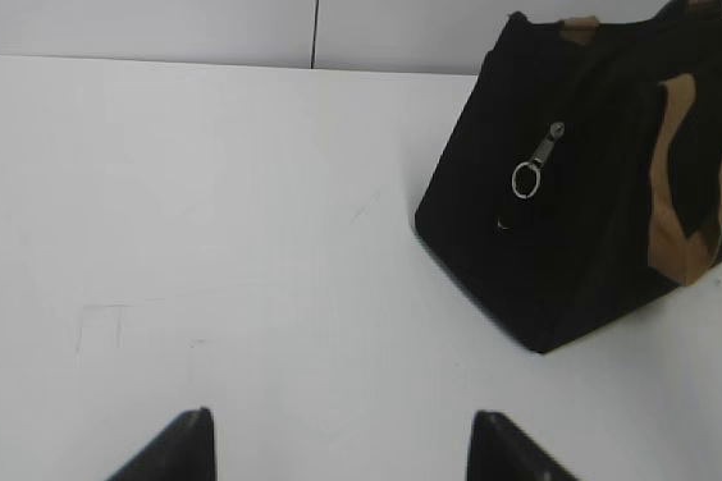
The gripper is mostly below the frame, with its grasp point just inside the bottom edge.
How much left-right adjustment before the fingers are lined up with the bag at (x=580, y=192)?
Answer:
right by 13.5 centimeters
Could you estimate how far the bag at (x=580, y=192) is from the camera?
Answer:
about 35.4 centimeters
